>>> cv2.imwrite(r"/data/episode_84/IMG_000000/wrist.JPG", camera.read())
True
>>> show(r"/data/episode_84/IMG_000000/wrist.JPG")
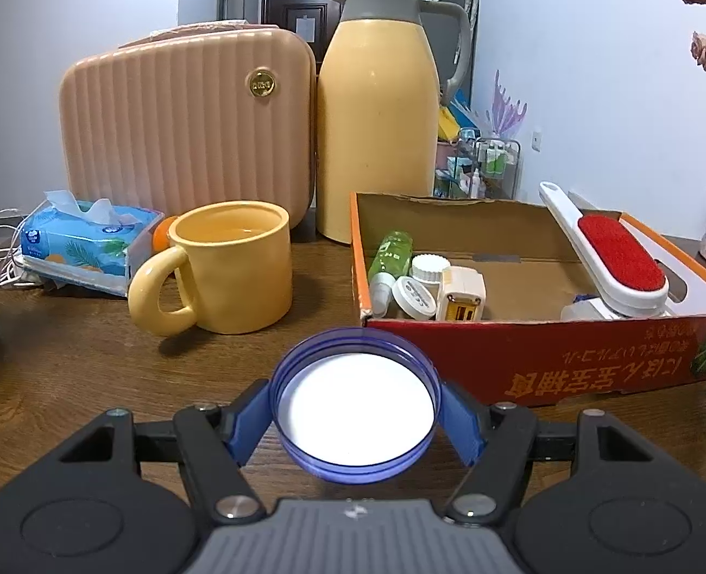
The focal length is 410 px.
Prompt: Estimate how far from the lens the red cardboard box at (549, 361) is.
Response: about 21.4 cm

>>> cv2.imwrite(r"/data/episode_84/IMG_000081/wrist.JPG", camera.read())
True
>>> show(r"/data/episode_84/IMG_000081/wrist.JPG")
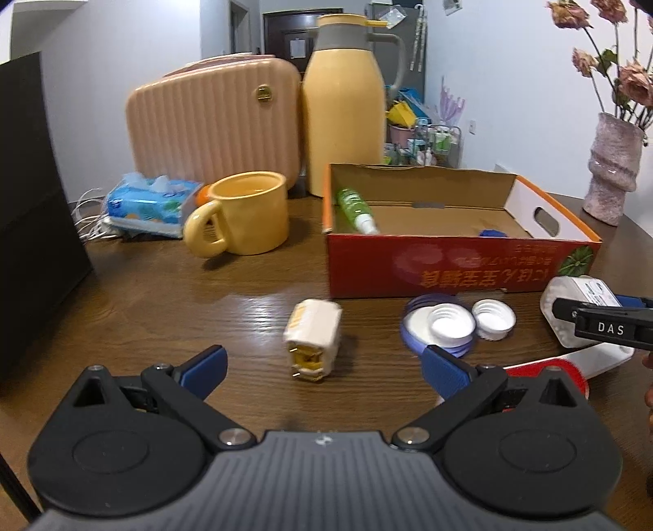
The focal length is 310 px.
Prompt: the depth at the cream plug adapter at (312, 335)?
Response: about 20.4 cm

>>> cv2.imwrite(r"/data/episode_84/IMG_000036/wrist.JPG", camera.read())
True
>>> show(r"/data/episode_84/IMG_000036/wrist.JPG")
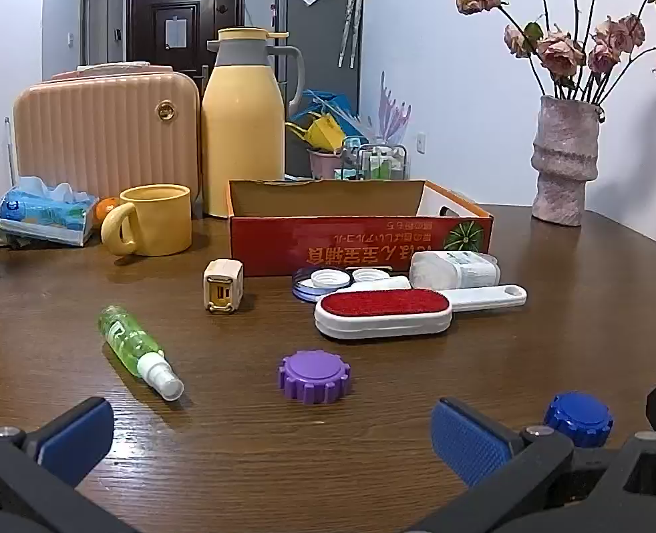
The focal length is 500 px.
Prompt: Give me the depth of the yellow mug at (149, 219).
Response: about 60.1 cm

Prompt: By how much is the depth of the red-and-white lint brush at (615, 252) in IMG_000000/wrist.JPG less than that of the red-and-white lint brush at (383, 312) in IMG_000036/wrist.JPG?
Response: 17.4 cm

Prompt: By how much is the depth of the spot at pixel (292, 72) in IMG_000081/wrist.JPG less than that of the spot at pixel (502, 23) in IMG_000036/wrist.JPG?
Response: 103.4 cm

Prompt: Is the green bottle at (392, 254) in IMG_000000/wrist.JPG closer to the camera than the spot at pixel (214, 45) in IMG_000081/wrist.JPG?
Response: yes

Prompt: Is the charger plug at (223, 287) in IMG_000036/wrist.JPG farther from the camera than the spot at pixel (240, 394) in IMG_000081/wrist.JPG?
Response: yes

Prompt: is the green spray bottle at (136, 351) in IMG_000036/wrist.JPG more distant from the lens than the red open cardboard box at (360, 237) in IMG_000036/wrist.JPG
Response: no

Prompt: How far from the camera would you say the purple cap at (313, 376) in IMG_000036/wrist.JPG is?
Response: about 35.6 cm

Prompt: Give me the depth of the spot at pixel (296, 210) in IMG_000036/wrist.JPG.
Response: about 78.3 cm

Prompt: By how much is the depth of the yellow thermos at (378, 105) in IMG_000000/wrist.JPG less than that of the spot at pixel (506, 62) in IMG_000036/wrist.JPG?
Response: 106.3 cm

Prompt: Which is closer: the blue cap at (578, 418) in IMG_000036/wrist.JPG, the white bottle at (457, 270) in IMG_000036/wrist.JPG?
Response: the blue cap

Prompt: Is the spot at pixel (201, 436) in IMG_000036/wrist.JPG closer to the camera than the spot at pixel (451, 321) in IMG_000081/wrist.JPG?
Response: no

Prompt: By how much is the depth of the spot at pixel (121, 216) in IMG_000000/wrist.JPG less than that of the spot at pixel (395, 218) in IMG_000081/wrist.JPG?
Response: 9.1 cm

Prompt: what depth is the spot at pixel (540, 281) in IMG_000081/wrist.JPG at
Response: about 27.6 cm

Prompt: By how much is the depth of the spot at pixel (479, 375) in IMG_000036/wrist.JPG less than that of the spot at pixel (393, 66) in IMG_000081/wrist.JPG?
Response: 196.1 cm

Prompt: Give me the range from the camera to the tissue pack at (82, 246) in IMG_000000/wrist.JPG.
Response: about 31.0 cm

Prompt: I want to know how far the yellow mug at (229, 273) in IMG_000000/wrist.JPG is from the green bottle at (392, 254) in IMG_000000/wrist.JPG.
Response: about 14.7 cm

